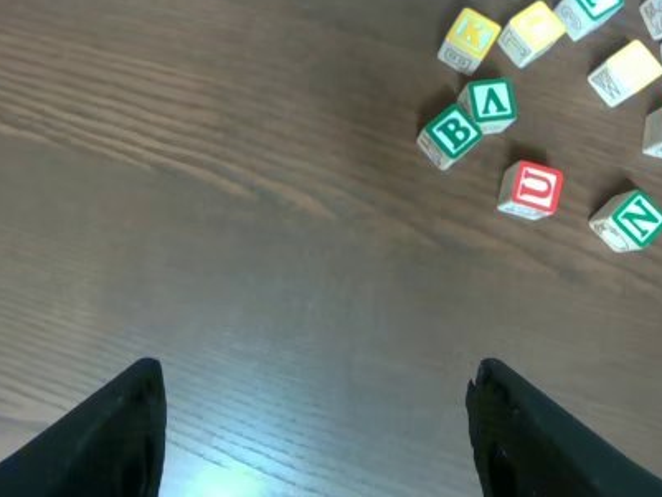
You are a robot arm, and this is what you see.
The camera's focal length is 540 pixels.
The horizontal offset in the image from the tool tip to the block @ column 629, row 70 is 22.1 cm to the right.
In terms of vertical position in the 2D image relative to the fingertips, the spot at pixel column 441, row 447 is further down.
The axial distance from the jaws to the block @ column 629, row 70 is 30.4 cm.
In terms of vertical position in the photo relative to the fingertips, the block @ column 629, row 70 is further up.
